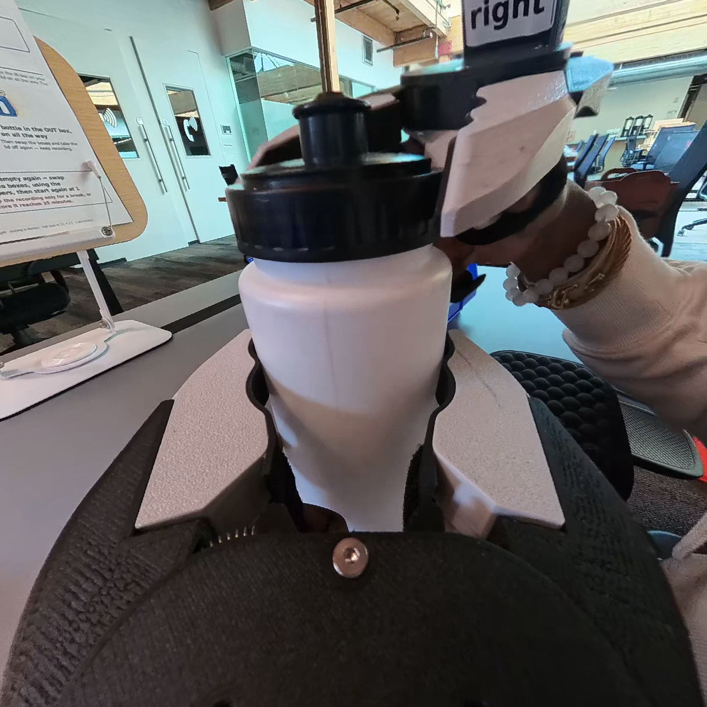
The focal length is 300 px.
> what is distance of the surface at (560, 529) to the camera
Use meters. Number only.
0.057
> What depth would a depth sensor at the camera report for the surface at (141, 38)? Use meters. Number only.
3.637
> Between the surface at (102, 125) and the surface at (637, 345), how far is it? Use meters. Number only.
0.655
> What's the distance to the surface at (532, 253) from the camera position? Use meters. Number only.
0.189
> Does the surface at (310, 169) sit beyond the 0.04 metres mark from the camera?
Yes.
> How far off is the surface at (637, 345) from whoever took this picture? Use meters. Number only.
0.208
